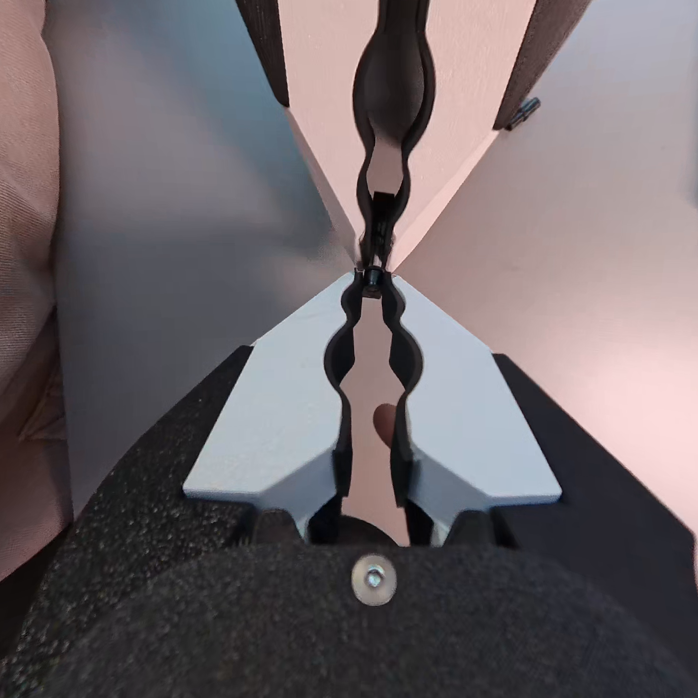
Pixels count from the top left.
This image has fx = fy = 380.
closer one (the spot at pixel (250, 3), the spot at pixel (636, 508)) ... the spot at pixel (636, 508)
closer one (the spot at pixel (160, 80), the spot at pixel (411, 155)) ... the spot at pixel (411, 155)
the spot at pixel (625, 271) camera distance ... 16.4 centimeters
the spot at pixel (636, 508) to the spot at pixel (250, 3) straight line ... 13.3 centimeters
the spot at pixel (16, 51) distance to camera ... 13.8 centimeters
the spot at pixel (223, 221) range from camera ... 17.2 centimeters
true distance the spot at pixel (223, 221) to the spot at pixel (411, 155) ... 9.9 centimeters
